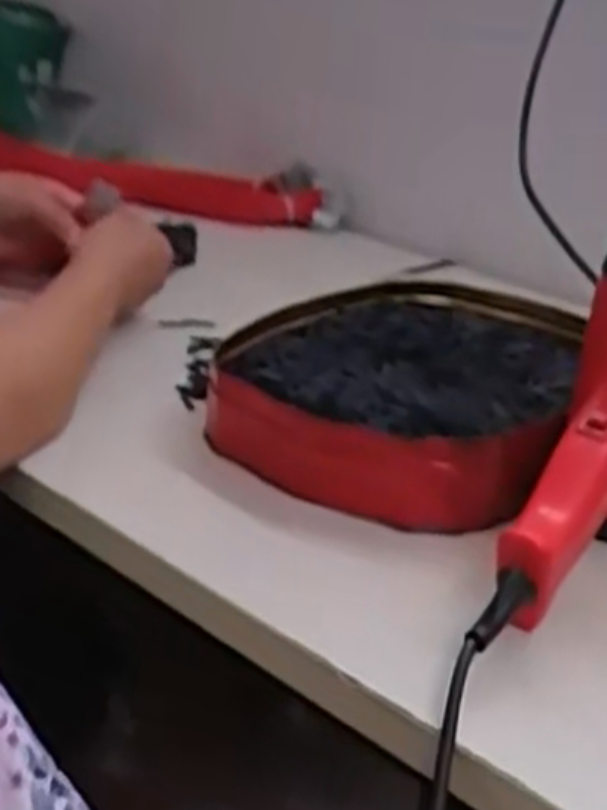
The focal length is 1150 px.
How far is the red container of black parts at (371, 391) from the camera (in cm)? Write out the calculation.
Edges: (205, 401), (569, 401)
Actual size ≈ 25.5 cm
Size in the image = 569 − 205 = 364 px
Depth = focal length × actual size / size in the image = 1150 × 25.5 / 364 = 80.6 cm
